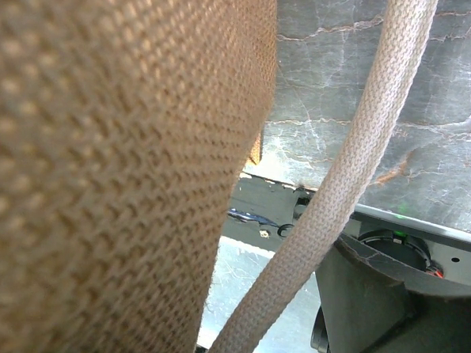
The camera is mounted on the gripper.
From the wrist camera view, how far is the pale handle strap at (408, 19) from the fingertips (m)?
approx 0.102 meters
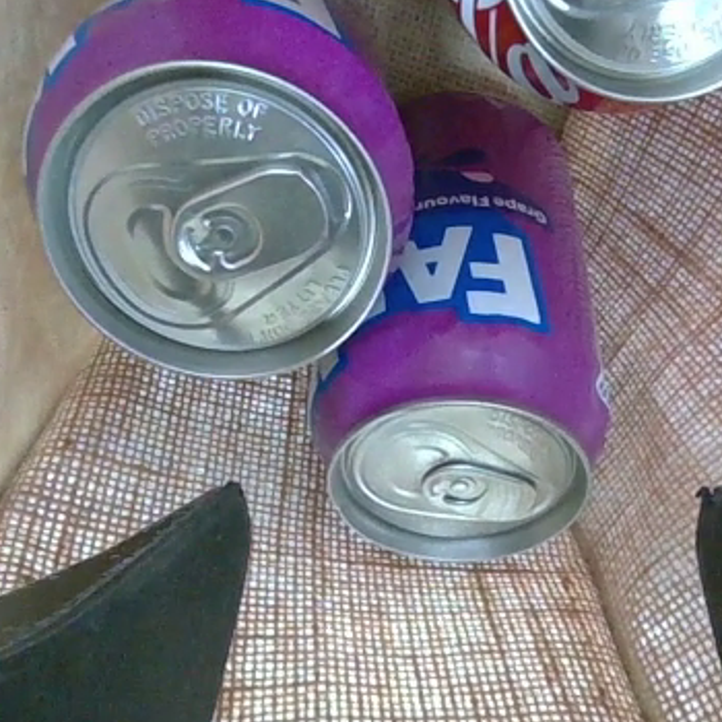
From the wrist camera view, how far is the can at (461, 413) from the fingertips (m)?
approx 0.022 meters
